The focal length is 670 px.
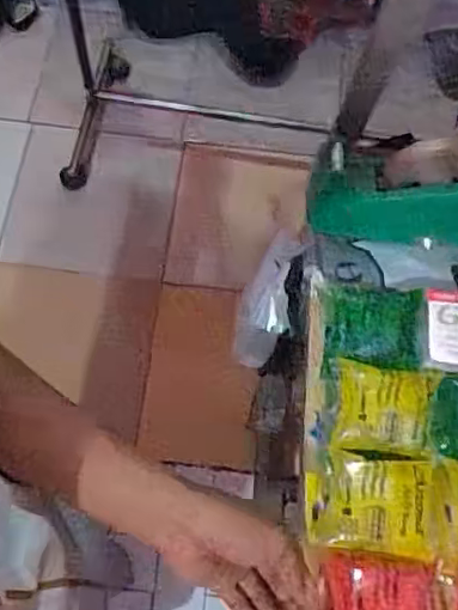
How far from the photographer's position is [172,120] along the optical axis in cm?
159.1

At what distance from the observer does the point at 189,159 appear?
1.643 m

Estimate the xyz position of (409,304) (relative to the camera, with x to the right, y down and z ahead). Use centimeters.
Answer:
(15.7, -0.1, 59.2)

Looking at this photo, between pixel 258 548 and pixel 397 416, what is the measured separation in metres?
0.177

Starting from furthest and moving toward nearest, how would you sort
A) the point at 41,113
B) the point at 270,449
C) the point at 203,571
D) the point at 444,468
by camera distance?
the point at 41,113 → the point at 270,449 → the point at 444,468 → the point at 203,571

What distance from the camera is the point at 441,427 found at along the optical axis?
57.5 centimetres

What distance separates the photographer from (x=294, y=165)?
158.4 cm

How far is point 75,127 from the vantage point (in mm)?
1632

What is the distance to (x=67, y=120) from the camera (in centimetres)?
162.9

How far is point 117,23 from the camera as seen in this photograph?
1.763 meters

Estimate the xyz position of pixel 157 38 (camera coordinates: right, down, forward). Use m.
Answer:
(-0.191, -0.707, 1.734)

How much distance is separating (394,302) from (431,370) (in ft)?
0.217

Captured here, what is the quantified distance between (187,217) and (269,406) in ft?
2.127

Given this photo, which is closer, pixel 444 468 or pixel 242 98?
pixel 444 468

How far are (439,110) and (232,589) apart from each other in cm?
46.2

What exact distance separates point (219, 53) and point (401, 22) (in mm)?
1238

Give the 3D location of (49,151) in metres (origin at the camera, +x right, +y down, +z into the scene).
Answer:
(-0.454, -0.389, 1.659)

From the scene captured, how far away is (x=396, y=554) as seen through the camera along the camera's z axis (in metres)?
0.544

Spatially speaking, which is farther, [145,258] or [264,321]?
[145,258]

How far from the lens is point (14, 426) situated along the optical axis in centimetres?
46.1

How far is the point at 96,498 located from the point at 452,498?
28.4 centimetres

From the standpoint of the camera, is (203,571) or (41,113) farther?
(41,113)

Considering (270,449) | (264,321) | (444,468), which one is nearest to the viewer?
(444,468)
